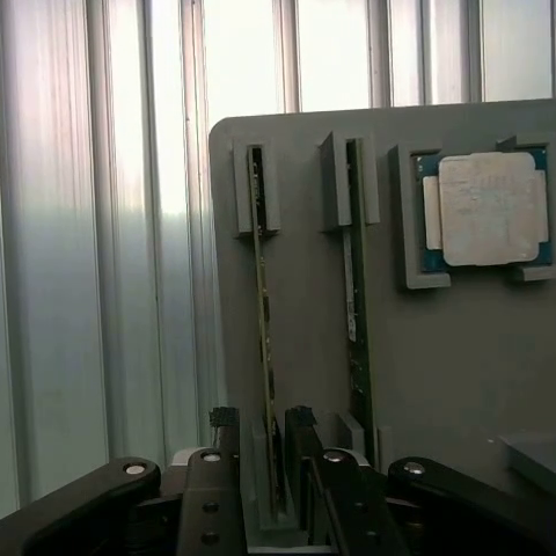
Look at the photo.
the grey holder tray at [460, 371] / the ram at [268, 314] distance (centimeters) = 8.5
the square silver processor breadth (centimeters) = 4.3
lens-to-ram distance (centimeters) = 18.0
